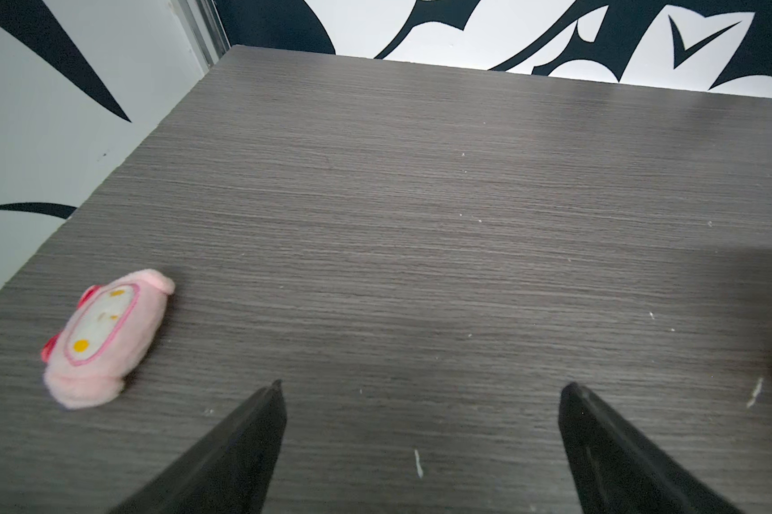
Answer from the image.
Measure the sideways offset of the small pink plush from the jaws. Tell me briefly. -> Around 14 centimetres left.
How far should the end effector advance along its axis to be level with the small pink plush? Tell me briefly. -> 4 centimetres in the pointing direction.
